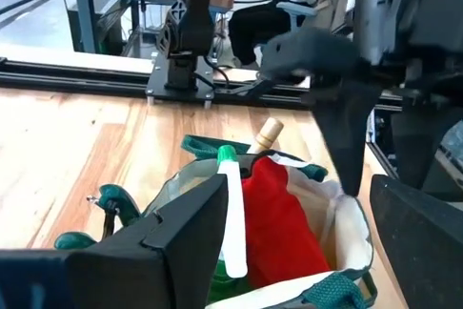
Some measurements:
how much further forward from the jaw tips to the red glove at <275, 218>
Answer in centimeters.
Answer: 12
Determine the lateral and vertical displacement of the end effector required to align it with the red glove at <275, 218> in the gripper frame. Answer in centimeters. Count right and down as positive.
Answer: -1, 9
